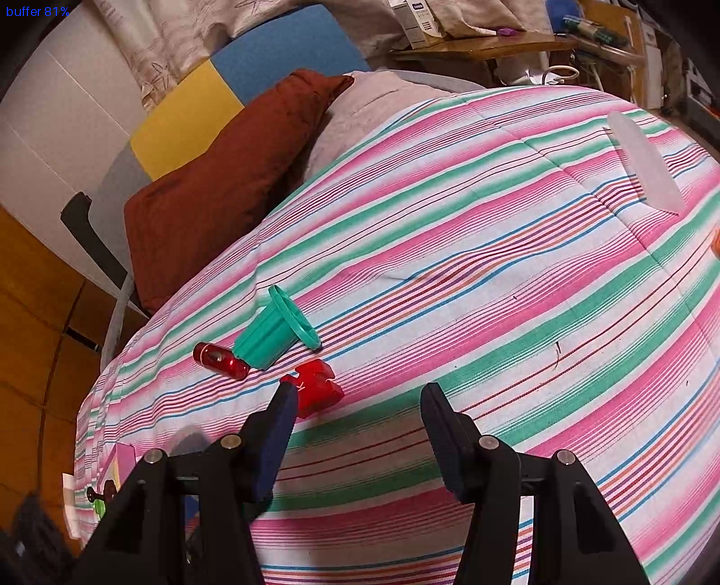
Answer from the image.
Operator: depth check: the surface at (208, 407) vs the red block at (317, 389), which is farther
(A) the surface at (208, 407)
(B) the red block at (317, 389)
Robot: A
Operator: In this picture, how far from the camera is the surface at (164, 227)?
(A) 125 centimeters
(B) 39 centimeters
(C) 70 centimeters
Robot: B
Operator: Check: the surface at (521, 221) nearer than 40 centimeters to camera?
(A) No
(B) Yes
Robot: B
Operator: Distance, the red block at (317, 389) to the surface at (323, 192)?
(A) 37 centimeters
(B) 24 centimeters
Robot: B
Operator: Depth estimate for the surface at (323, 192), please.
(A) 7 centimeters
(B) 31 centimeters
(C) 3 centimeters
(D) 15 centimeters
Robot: B
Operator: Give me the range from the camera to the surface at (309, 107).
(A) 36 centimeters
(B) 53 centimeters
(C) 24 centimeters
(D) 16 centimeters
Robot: A
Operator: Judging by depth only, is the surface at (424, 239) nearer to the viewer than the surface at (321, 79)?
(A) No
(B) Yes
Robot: B
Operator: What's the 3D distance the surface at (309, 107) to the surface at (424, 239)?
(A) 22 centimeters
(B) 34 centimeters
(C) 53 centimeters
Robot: B
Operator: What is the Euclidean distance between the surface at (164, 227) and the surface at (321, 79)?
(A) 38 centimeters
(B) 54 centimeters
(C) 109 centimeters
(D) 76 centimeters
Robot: A
